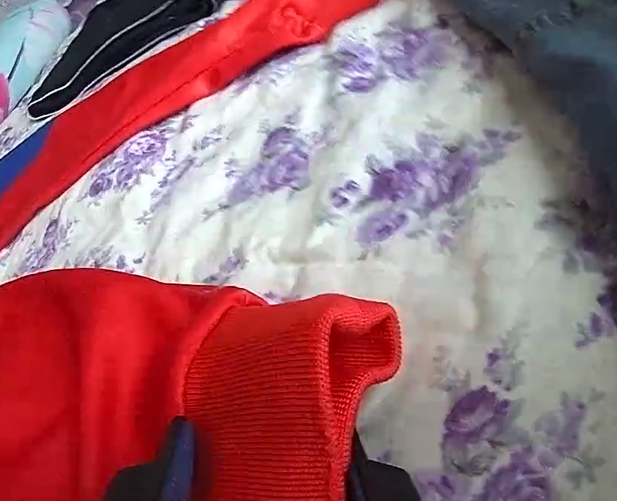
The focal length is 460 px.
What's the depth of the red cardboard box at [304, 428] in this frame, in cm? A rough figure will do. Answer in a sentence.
I can't tell, because I don't see any red cardboard box.
the depth at the surface at [525, 153], in cm? A rough figure will do. Tell me briefly.
Its depth is about 14 centimeters.
In this image, is the ribbed cuff at [283, 403] over 16 centimeters away from the camera? True or false?
False.
How far into the scene is the surface at [262, 112], counting from the camera, in cm? A rough figure will do. Tell me briefly.
23 centimeters, roughly.
